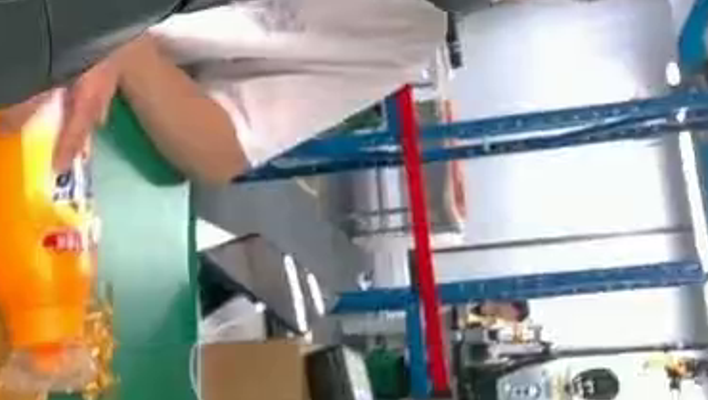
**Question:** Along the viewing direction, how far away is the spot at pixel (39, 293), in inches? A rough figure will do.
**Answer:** 20 in.

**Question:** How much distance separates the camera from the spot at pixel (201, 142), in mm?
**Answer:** 842 mm.

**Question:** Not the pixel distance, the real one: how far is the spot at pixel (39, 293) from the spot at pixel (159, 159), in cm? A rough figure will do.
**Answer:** 34 cm.

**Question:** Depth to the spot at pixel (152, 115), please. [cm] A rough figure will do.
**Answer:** 80 cm.

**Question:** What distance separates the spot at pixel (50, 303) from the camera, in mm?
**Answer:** 523 mm.

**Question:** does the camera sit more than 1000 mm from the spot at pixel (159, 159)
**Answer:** Nope.

